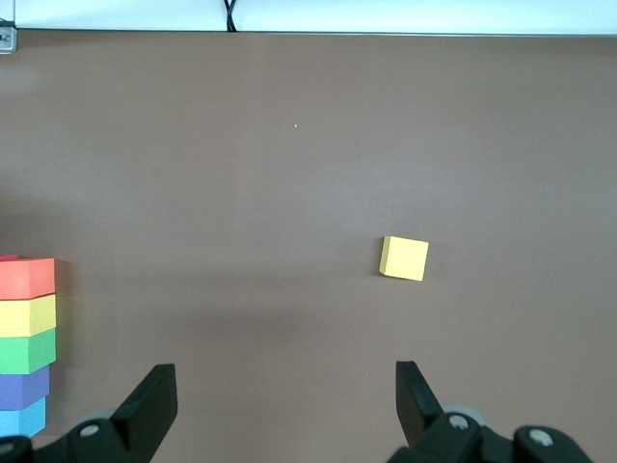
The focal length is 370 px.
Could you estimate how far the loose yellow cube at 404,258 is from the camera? Maybe 586mm.
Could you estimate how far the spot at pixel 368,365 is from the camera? Maybe 649mm.
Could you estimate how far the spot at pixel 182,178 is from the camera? Maybe 657mm.
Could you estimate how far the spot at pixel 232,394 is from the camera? Maybe 658mm.
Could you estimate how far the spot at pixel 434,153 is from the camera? Maybe 641mm.
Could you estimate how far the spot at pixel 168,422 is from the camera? Maybe 139mm.
